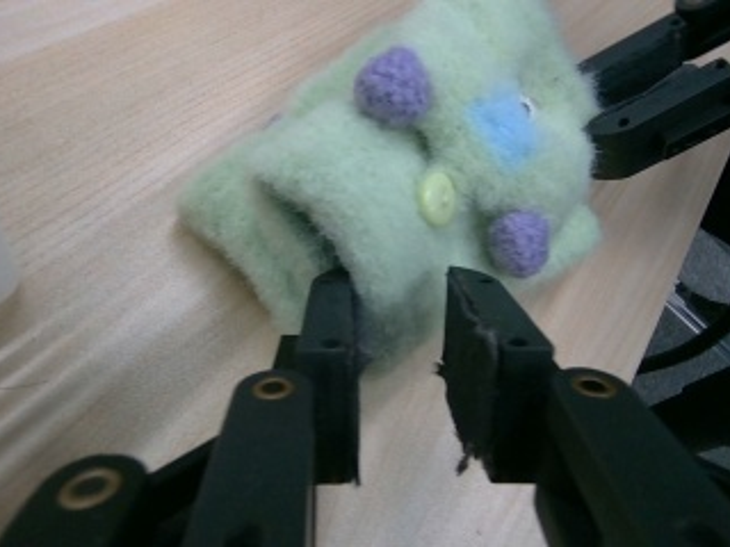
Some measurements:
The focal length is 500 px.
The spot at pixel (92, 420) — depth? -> About 10.2 cm.
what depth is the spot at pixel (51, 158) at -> 12.1 cm from the camera.
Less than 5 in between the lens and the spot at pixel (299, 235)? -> Yes.
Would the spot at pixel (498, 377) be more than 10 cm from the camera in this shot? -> No.
